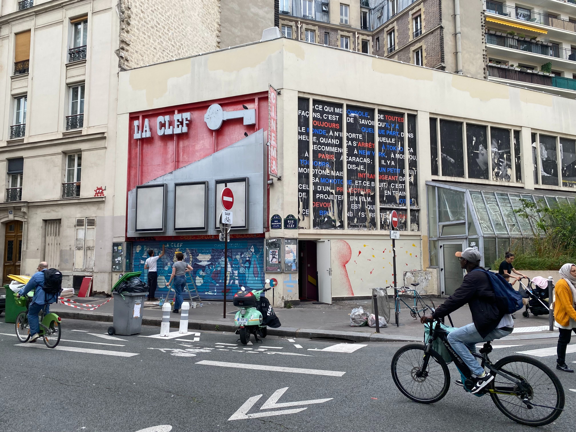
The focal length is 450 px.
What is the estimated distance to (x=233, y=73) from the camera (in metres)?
15.8

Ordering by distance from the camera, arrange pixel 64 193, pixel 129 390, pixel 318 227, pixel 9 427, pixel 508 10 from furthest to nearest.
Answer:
pixel 508 10 > pixel 64 193 > pixel 318 227 > pixel 129 390 > pixel 9 427

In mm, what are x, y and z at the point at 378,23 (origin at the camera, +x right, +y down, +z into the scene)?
(7771, -16566, 38500)

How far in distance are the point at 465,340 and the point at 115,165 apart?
617 inches

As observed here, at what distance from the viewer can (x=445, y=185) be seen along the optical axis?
53.8 feet

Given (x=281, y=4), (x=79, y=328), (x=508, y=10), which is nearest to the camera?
(x=79, y=328)

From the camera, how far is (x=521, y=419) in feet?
13.9

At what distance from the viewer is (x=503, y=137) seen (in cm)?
1914

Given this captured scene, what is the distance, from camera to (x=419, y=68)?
57.1 feet

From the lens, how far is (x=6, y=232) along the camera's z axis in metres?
19.8

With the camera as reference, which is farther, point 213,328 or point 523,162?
point 523,162

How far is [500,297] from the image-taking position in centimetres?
438

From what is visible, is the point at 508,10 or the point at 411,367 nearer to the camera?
the point at 411,367

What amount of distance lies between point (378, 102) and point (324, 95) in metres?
2.21

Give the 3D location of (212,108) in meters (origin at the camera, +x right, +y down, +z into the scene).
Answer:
(-2.70, -3.84, 15.95)

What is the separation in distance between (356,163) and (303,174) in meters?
2.17

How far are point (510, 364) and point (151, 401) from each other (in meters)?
3.80

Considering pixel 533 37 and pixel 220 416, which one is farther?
pixel 533 37

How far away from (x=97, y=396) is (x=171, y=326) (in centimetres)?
608

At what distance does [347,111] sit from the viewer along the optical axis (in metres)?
16.2

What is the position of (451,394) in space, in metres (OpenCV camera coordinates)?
(1.89, 2.07, 5.19)

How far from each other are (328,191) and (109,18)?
1158 centimetres

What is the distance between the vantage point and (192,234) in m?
15.7
